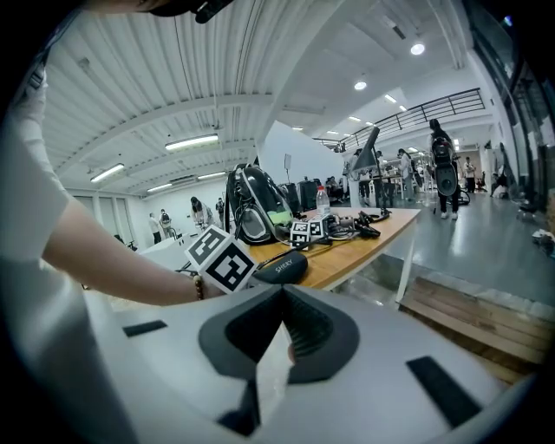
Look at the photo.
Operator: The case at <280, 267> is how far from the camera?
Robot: Approx. 0.28 meters
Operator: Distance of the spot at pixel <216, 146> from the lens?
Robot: Approx. 3.29 meters
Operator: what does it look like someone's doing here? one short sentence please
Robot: someone seems to be reaching an arm toward the things beside the gripper, though the exact task isn't clear.
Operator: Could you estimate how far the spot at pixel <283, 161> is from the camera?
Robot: Approx. 3.71 meters
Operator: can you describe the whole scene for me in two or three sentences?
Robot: a fisheye view looks out over a gripper toward a table holding a backpack, a bottle, a dark case, some cables and cubes with black and white markers. a person's arm reaches in from the left. behind that is a big bright indoor space with several people standing around.
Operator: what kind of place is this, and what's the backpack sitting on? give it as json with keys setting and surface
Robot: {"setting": "large bright indoor hall", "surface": "wooden-topped table"}
